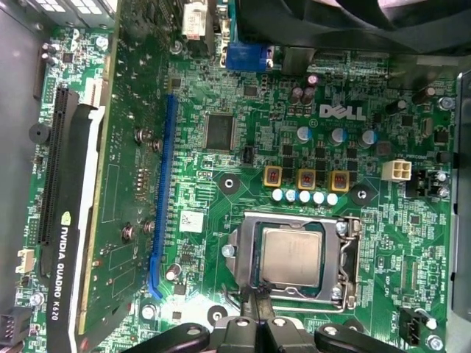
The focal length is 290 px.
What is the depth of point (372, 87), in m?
0.17
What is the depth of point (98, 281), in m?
0.10
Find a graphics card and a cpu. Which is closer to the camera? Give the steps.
Graphics card: at (74, 221), depth: about 9.8 cm
Cpu: at (292, 256), depth: about 15.8 cm
Compare the depths: 9.8 < 15.8
Closer: graphics card
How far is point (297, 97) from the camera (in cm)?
16.1
